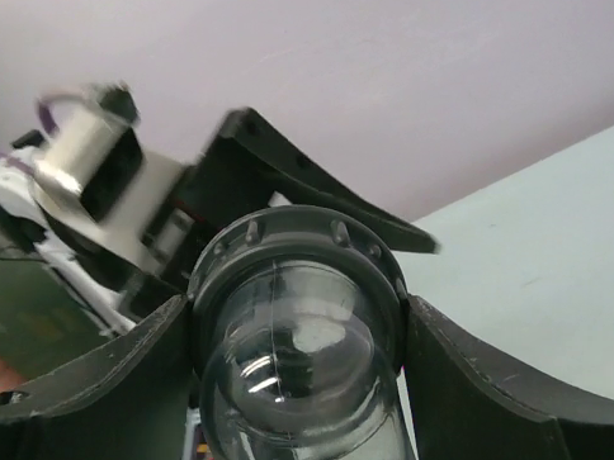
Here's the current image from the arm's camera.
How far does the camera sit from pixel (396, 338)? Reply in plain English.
133 millimetres from the camera.
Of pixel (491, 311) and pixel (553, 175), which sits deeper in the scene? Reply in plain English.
Pixel (553, 175), I'd say.
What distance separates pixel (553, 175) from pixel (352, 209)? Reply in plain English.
My estimate is 585 millimetres.
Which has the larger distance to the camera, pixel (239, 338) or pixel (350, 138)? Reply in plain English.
Pixel (350, 138), by depth.
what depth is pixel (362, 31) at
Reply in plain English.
Approximately 727 millimetres.
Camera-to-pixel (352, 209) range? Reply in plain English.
Close to 261 millimetres.
